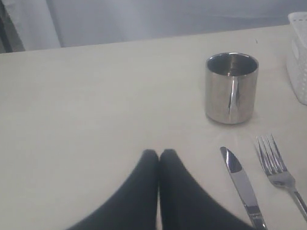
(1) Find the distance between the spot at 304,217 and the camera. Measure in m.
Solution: Somewhere near 0.296 metres.
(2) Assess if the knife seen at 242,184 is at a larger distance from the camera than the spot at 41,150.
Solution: No
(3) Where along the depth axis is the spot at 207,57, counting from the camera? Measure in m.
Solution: About 0.589 metres.
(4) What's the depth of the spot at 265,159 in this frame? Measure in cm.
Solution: 35.7 centimetres from the camera.
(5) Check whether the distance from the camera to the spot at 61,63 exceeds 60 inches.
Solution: No
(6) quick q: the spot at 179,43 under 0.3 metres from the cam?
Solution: No
